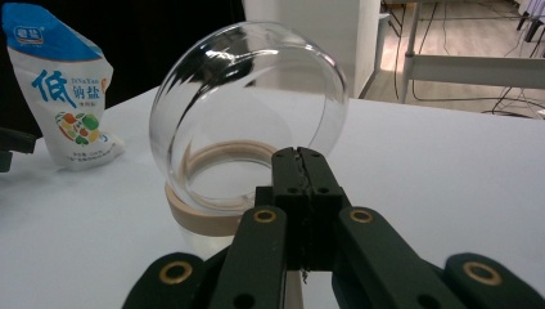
What's the camera depth reading for the salt bag near (66, 90) (millimetres)?
=> 317 millimetres
The surface at (522, 276) nearer to the lens than the surface at (201, 237)? True or false?
=> false
What distance separates the surface at (144, 213) from the camera (millimetres)?
=> 289 millimetres
Out of the surface at (433, 229) and the surface at (512, 139), which is closer in?
=> the surface at (433, 229)
